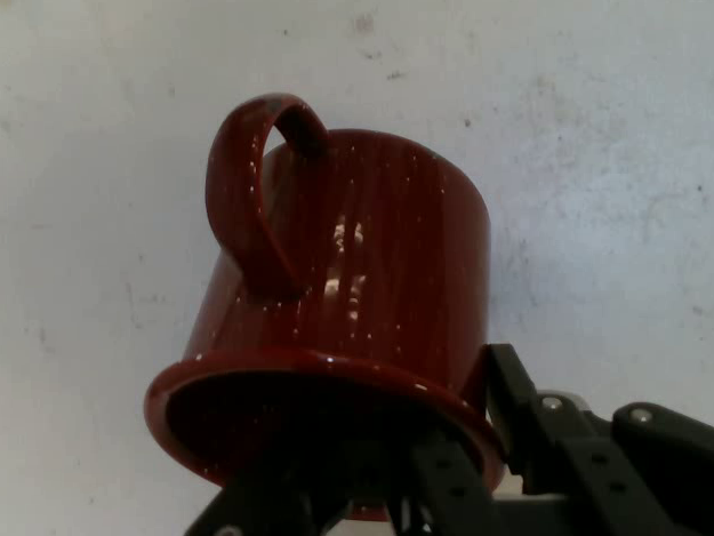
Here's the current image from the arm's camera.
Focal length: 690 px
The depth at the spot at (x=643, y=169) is 11 inches.
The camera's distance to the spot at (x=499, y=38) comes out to 11 inches.
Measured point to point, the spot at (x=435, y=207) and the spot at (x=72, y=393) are 8 inches apart.
